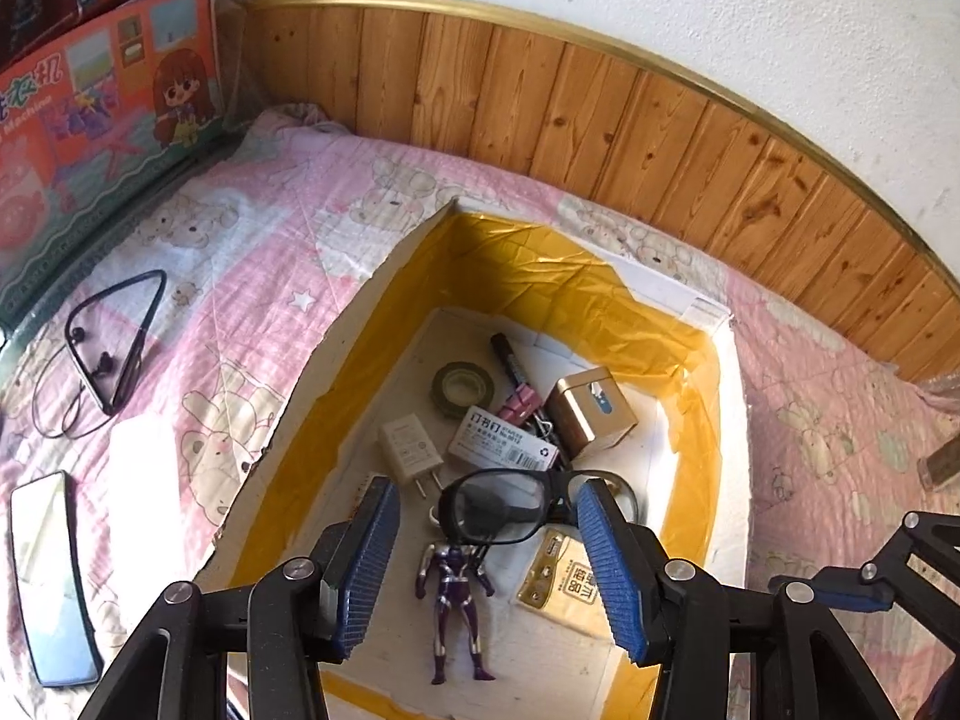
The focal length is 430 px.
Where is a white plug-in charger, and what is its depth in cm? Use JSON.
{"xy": [412, 456], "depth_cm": 28.0}
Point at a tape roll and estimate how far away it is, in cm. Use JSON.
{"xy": [462, 385], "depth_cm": 32.6}
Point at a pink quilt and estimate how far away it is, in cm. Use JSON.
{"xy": [255, 242], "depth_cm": 38.5}
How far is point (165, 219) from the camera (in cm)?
37.9
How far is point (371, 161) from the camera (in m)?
0.482
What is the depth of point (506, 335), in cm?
36.7
